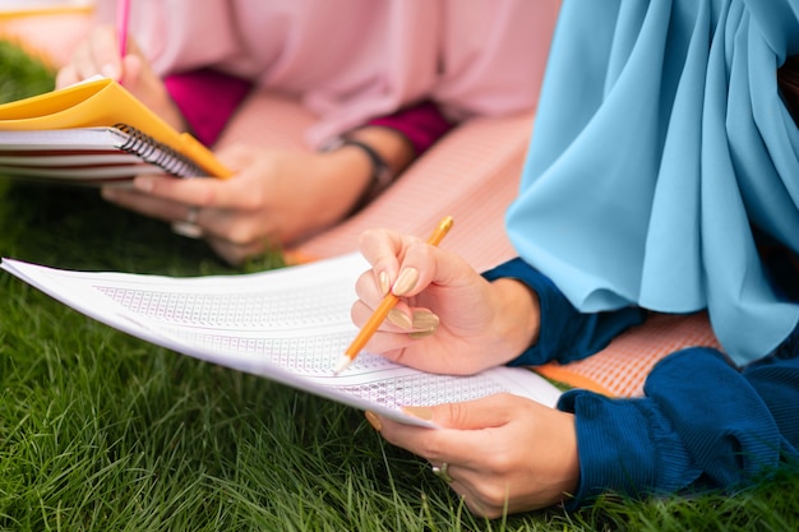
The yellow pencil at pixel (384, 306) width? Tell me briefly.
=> About 0.7 cm across.
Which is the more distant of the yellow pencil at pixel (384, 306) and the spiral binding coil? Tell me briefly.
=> Looks like the spiral binding coil.
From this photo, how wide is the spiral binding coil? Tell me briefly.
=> Looks like 1.7 cm.
